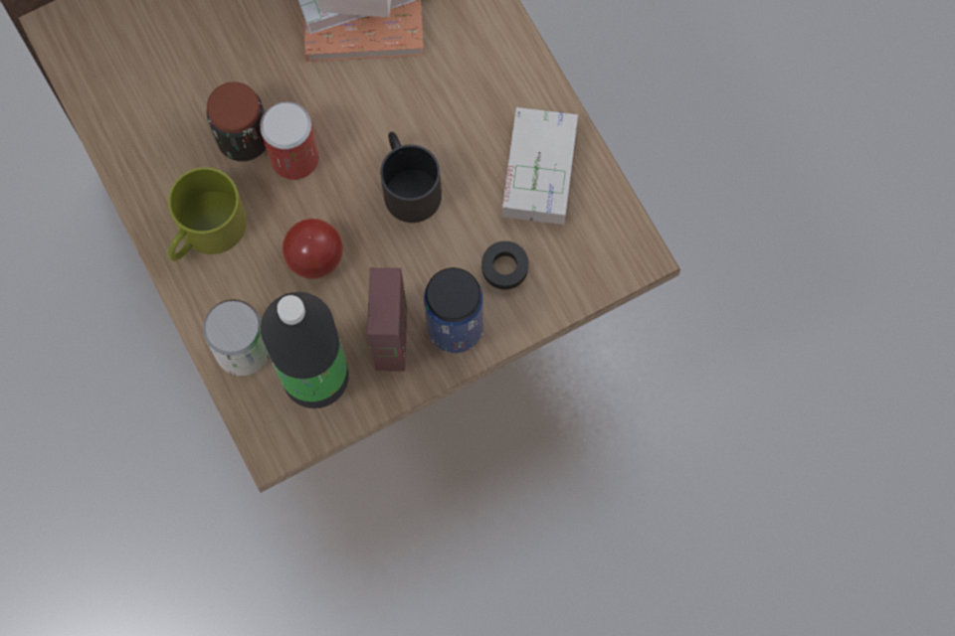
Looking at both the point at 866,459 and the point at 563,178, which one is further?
the point at 866,459

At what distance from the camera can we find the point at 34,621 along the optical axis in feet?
9.484

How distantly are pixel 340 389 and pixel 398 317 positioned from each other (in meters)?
0.174

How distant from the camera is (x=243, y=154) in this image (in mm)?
2418

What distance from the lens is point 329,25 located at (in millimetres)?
2474

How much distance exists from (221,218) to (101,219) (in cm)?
72.7

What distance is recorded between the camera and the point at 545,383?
2.997m

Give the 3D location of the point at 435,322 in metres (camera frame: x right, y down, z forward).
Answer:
(-0.053, 0.006, 2.254)

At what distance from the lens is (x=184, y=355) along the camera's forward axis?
9.889ft

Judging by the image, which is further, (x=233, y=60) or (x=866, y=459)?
(x=866, y=459)

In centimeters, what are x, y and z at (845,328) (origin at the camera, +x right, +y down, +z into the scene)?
(61.6, 1.8, 302.1)

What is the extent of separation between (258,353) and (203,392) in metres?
0.720

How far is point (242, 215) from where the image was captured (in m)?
2.380

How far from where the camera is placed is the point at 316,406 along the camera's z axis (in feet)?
7.685

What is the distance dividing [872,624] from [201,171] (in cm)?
131.4

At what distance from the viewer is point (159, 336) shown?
302.4 centimetres

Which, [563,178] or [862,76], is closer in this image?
[563,178]
